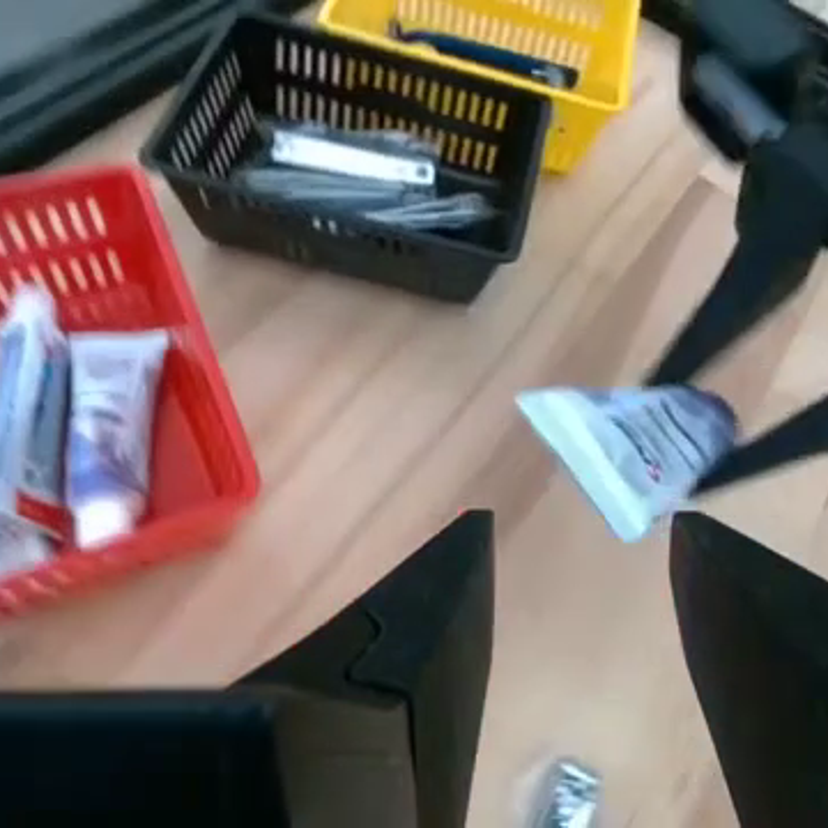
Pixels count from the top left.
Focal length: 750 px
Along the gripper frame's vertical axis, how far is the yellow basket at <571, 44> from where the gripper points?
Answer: Up by 115 millimetres
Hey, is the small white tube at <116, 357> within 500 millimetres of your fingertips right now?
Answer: Yes
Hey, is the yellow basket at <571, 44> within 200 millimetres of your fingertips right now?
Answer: No
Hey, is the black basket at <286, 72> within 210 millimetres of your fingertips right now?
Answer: No
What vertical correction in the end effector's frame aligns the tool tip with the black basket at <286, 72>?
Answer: Up by 92 millimetres
